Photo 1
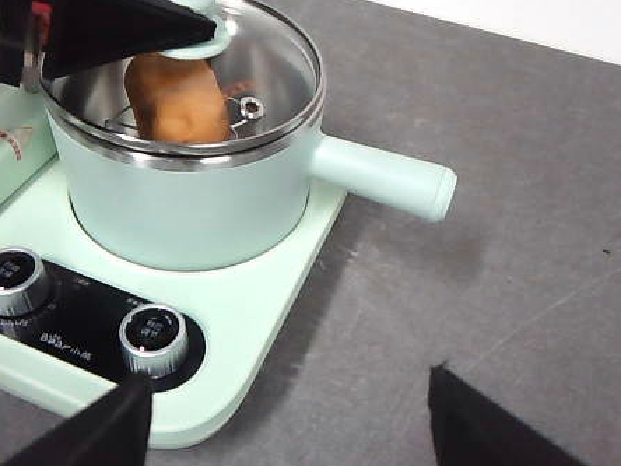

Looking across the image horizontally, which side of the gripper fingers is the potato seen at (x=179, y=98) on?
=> left
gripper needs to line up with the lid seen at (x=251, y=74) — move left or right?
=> left
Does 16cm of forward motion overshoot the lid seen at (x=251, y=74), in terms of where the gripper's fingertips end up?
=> no
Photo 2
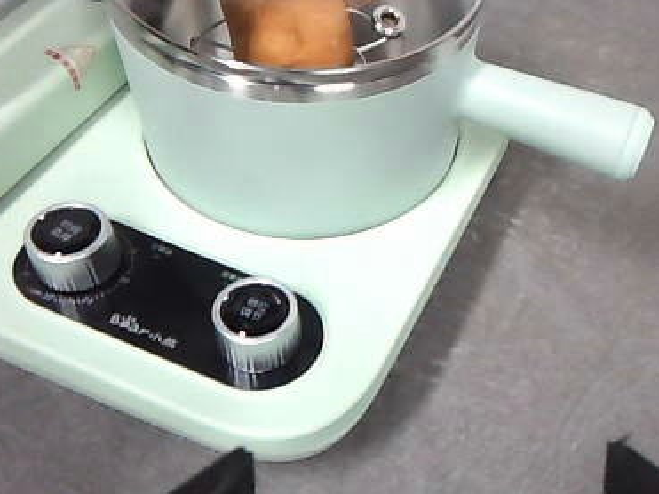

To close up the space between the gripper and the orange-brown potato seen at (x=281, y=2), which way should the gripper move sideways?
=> left
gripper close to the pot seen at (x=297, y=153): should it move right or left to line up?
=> left
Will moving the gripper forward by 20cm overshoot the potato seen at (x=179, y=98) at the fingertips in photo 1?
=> no
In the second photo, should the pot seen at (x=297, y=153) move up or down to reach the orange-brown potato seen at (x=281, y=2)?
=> up
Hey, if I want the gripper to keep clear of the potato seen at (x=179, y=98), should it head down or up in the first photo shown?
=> down
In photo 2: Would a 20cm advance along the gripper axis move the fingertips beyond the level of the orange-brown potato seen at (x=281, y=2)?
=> no
